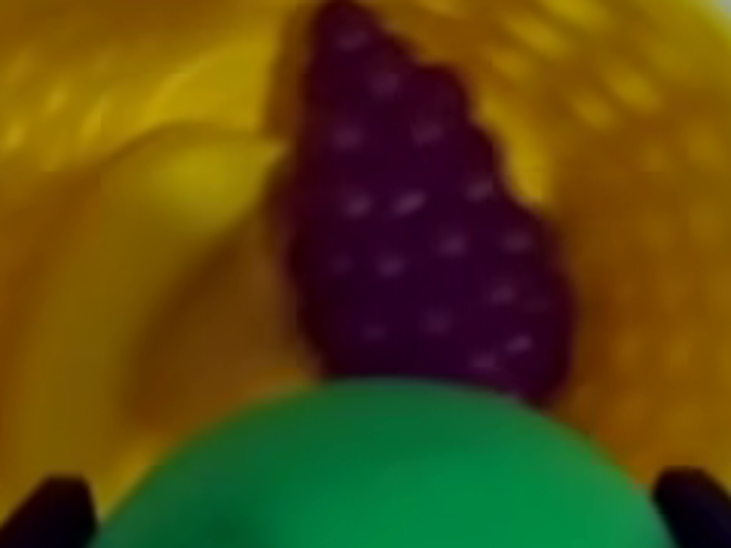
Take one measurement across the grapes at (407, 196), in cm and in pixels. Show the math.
Actual span ≈ 6.6 cm
Opposite edges: (278, 180), (539, 214)
Span in the image = sqrt((539 - 278)^2 + (214 - 180)^2) = 263 px
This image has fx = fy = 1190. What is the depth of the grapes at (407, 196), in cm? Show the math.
Depth = focal length * actual span / span in the image = 1190 * 6.6 / 263 = 29.9 cm
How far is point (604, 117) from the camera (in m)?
0.280
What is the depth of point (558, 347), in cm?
29.4
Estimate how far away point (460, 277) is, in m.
0.291
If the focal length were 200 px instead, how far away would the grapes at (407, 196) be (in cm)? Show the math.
Depth = focal length * actual span / span in the image = 200 * 6.6 / 263 = 5.0 cm
